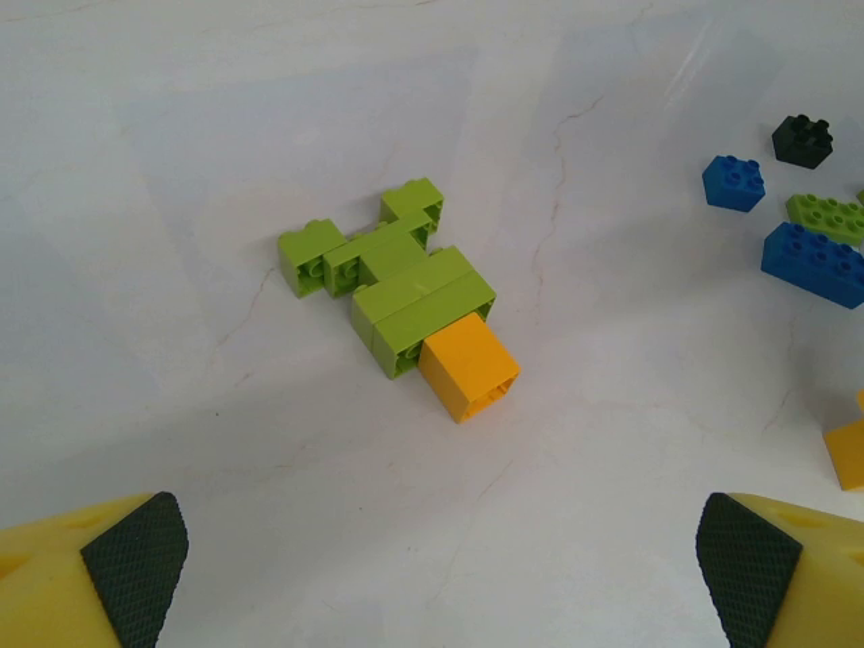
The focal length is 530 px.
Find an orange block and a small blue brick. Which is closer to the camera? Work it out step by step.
Orange block: pixel (466, 365), depth ≈ 25.1 cm
Small blue brick: pixel (802, 257), depth ≈ 33.7 cm
Compare the depths: 25.1 < 33.7
Closer to the camera: orange block
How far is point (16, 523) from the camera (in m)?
0.221
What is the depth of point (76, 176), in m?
0.313
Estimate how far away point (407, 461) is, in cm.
25.7
